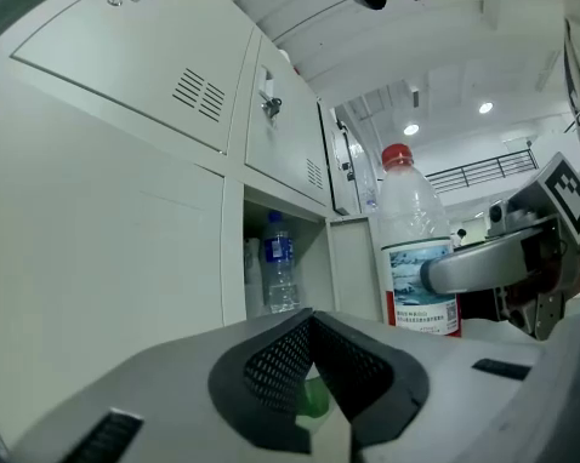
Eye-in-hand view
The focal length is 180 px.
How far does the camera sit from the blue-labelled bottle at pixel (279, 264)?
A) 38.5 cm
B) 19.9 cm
A) 38.5 cm
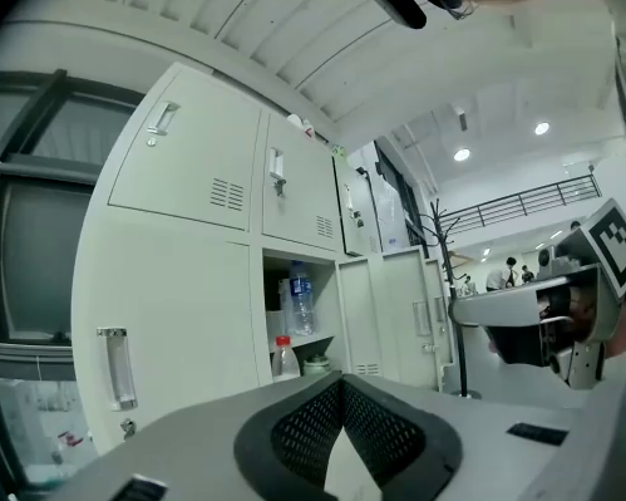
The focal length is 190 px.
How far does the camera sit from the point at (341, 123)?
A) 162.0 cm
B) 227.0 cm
A) 162.0 cm
